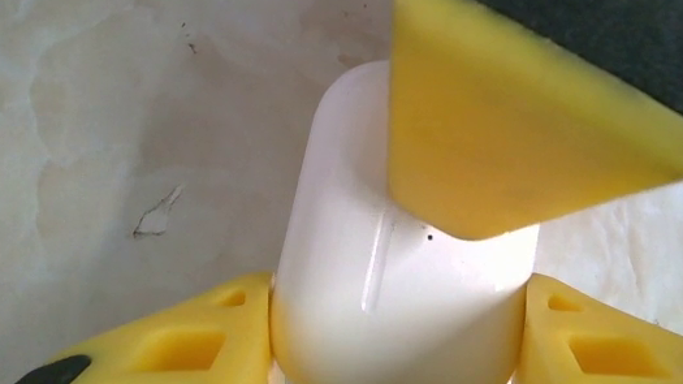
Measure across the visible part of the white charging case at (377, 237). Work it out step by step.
Real size: about 4.1 cm
Edges: (290, 220), (531, 268)
Size in the image = sqrt((531 - 290)^2 + (268 - 220)^2) = 246 px
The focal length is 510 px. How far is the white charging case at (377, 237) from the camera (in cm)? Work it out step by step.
Distance = focal length * real size / size in the image = 510 * 4.1 / 246 = 8.5 cm
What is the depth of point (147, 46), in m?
0.150
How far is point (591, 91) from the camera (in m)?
0.039
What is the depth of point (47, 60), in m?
0.139
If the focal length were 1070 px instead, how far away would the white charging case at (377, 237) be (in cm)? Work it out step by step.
Distance = focal length * real size / size in the image = 1070 * 4.1 / 246 = 17.8 cm
